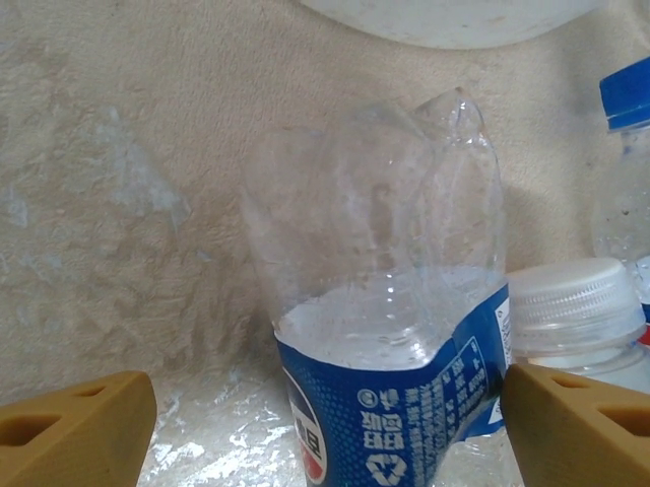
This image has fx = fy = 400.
If we cropped this photo down to only its left half, would the white cap at (575, 309) still be in it?
no

To grab the white cap at (575, 309) from the side while staying clear of the blue label at (391, 416), approach from its right or left side, camera's view?
right

